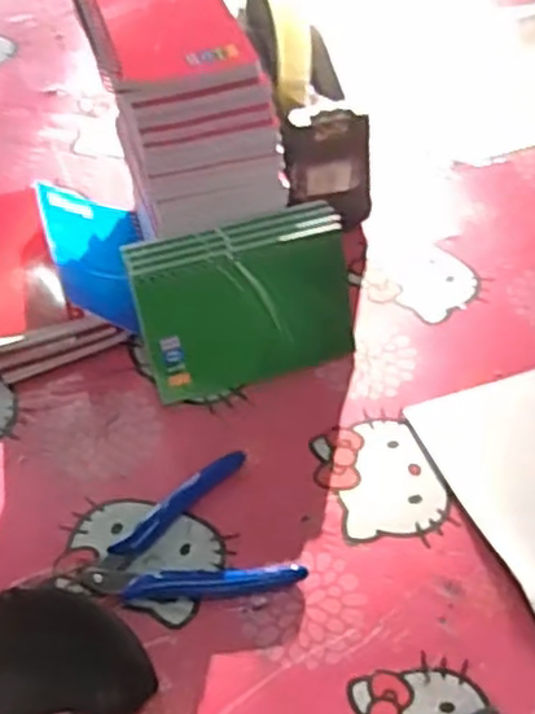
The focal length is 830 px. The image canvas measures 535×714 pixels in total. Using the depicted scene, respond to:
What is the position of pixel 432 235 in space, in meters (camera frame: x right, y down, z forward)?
(0.117, -0.085, 0.614)

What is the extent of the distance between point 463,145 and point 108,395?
0.35 metres

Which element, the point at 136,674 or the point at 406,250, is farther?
the point at 406,250

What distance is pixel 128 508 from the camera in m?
0.46

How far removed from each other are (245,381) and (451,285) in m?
0.17

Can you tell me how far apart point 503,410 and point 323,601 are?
6.76 inches

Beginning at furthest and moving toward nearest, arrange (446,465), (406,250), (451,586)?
(406,250)
(446,465)
(451,586)

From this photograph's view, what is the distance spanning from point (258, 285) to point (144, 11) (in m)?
0.17

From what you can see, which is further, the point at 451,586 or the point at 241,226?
the point at 241,226

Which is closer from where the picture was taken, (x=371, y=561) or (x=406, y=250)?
(x=371, y=561)

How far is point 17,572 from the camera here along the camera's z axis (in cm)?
43.3

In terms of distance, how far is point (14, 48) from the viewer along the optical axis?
744 millimetres

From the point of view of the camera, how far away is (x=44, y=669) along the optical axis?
0.38 metres

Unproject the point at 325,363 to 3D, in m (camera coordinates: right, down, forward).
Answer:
(0.037, 0.006, 0.536)

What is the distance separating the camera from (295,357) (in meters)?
0.53

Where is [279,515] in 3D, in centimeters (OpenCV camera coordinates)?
(0.6, 9.0, 46.4)

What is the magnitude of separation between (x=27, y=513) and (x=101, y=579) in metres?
0.06

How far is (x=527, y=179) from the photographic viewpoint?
0.66 metres

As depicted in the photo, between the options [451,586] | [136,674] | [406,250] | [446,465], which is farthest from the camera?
[406,250]

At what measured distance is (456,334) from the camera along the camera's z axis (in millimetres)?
556

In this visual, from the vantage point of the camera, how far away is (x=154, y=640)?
0.41 metres

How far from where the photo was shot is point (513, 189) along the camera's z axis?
648 millimetres

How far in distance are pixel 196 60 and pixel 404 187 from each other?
8.76 inches
